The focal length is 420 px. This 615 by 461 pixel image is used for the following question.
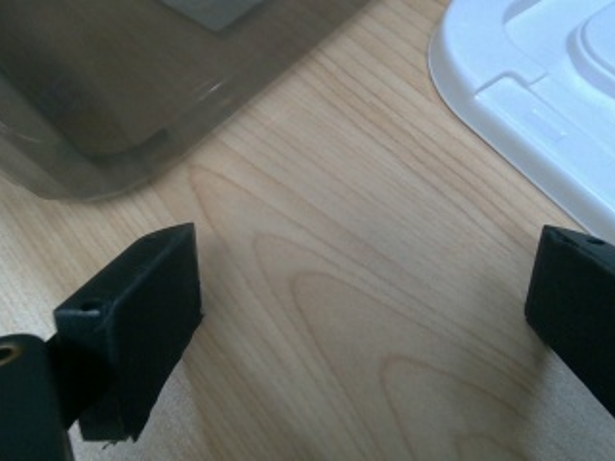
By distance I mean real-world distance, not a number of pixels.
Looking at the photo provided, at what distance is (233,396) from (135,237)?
0.164 ft

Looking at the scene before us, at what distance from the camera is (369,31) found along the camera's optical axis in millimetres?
148

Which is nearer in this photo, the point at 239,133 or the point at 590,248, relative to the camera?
the point at 590,248

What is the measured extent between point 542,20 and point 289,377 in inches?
5.57

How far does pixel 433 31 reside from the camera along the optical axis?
0.484 feet

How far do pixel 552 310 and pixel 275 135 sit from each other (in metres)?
0.09

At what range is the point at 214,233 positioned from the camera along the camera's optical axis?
0.11 metres

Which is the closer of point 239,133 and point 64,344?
point 64,344

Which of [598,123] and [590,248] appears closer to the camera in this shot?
[590,248]

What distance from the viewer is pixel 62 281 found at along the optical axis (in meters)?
0.11

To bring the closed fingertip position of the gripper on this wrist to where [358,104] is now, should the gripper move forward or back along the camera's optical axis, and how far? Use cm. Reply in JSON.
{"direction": "forward", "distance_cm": 2.0}

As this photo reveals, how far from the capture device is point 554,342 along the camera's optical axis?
0.09 m

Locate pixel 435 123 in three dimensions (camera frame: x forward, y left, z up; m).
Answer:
(0.127, -0.039, 0.033)

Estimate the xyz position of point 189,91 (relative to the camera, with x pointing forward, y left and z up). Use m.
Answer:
(0.137, 0.038, 0.045)

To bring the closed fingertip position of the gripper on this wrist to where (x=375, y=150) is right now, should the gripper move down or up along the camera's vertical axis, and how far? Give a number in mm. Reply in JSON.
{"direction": "up", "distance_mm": 32}

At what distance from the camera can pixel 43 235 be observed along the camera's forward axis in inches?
4.50

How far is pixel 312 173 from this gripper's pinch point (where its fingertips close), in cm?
2.9

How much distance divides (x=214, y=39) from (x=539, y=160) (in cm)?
11.4

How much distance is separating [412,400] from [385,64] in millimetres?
106

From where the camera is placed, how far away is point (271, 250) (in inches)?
4.32

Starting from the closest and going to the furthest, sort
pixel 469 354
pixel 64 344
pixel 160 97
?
1. pixel 64 344
2. pixel 469 354
3. pixel 160 97

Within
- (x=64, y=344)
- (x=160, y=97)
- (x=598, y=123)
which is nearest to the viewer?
(x=64, y=344)

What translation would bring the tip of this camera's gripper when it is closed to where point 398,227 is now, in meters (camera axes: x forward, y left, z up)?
(-0.001, -0.012, 0.009)

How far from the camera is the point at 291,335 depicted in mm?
99

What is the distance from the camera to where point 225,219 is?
0.11m

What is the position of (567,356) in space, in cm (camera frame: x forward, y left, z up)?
(7.7, -5.0, -2.4)

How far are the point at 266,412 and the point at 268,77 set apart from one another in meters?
0.10
